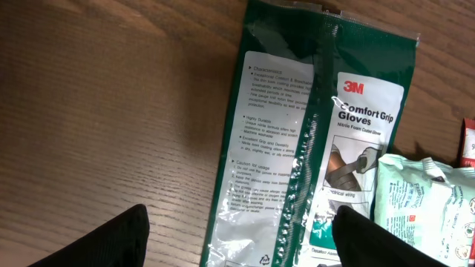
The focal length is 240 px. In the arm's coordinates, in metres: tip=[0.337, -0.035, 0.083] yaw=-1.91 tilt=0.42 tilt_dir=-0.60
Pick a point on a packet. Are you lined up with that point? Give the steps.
Packet: at (320, 62)
Spot straight below the gripper: (224, 173)
Error right in the picture ≈ 0.070 m
Error up in the picture ≈ 0.082 m
Picture right, in the arm's axes = (cos(yaw), sin(yaw)) = (cos(-1.91), sin(-1.91)) = (-0.333, -0.943)
Picture up, in the arm's axes = (-sin(yaw), cos(yaw)) = (0.943, -0.333)
Move = error right × picture right + error up × picture up = 0.070 × (-0.333, -0.943) + 0.082 × (0.943, -0.333) = (0.054, -0.093) m
Target = tip + move = (0.337, -0.035) + (0.054, -0.093) = (0.391, -0.128) m
Distance to move = √(0.054² + (-0.093)²) = 0.108 m
Lined up (within 0.02 m)? 0.108 ≥ 0.02, so no
